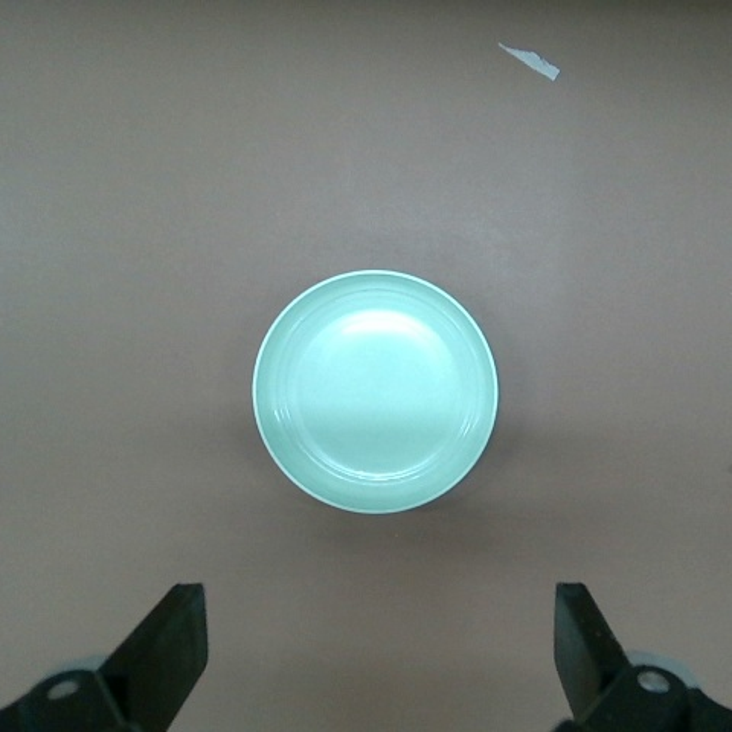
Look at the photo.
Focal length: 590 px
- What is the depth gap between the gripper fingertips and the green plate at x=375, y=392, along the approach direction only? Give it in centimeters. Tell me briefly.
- The approach depth from the fingertips to the green plate at x=375, y=392 is about 33.6 centimeters.
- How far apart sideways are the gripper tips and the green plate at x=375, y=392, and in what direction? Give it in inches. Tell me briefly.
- Laterally, the green plate at x=375, y=392 lies away from the gripper tips by 1.1 inches left.
